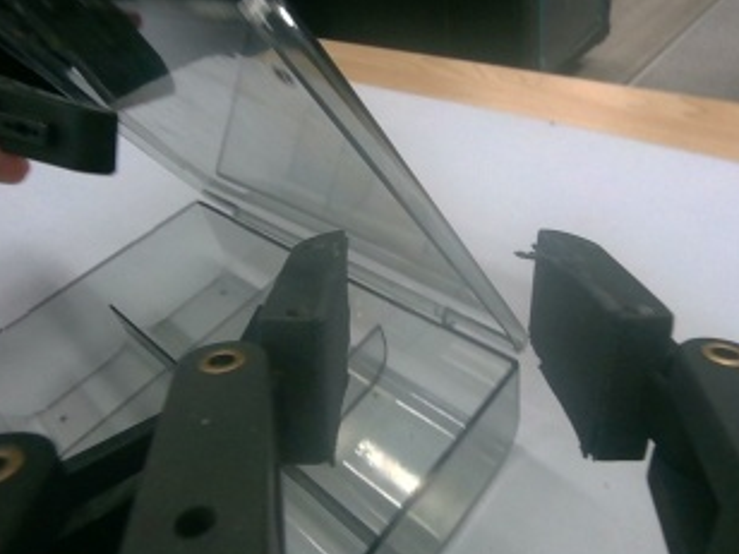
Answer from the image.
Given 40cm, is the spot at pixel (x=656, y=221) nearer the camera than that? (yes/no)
Yes

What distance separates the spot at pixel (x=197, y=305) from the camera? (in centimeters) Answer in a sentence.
From the lens, the spot at pixel (x=197, y=305) is about 27.1cm away.

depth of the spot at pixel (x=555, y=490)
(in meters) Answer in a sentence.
Measured from the camera, the spot at pixel (x=555, y=490) is 0.167m away.

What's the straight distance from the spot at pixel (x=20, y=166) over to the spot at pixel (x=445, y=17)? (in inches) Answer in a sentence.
The Euclidean distance from the spot at pixel (x=20, y=166) to the spot at pixel (x=445, y=17) measures 52.4in.

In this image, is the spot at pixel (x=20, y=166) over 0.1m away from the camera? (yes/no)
Yes

